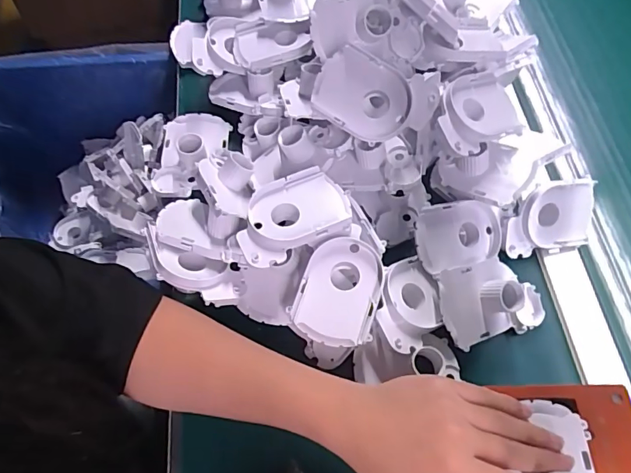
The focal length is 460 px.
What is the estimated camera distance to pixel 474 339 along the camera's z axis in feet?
1.282

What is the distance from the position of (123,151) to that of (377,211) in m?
0.552

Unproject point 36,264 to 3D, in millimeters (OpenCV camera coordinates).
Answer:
(-184, 19, 301)

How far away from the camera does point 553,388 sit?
32.3cm

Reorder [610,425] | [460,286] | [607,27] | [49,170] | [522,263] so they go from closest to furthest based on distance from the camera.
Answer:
1. [610,425]
2. [460,286]
3. [522,263]
4. [49,170]
5. [607,27]

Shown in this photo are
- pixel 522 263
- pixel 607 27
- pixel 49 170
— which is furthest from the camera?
pixel 607 27

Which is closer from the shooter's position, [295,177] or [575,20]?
[295,177]

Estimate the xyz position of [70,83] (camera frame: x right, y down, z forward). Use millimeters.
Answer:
(-395, -247, 740)

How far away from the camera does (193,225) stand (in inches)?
16.04

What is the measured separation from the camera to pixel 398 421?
10.99 inches

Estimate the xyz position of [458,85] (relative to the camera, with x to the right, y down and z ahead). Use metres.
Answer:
(0.131, -0.138, 0.424)

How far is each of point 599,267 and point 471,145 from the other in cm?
18.9

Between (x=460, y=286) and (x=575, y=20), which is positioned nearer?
(x=460, y=286)

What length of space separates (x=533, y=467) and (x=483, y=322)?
133 mm

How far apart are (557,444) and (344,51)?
33.6 centimetres

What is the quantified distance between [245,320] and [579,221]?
0.330 m

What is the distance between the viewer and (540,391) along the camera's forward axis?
320 millimetres

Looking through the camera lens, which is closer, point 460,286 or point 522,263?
point 460,286

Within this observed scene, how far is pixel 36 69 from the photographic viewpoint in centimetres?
70.6

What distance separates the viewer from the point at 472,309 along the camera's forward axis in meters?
0.397

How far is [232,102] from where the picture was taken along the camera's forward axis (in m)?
0.476

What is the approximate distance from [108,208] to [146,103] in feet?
0.625

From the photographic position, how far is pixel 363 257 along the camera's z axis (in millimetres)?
382
